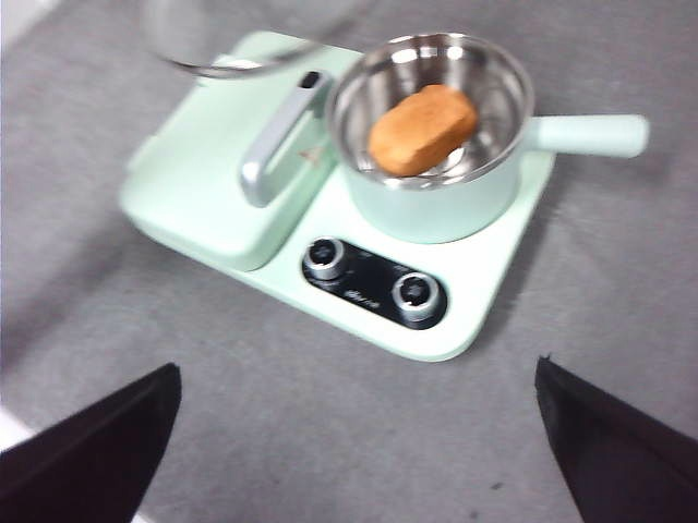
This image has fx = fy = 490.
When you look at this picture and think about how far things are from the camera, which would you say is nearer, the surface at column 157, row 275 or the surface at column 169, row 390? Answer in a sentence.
When the surface at column 157, row 275 and the surface at column 169, row 390 are compared by distance to the camera, the closer is the surface at column 169, row 390.
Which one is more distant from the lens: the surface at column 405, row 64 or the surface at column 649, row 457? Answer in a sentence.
Between the surface at column 405, row 64 and the surface at column 649, row 457, the one lying at greater depth is the surface at column 405, row 64.
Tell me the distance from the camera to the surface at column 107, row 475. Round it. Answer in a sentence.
In camera coordinates, the surface at column 107, row 475 has a depth of 9 cm.
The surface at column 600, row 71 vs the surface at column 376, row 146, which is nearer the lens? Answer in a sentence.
The nearer to the camera, of the surface at column 600, row 71 and the surface at column 376, row 146, is the surface at column 376, row 146.
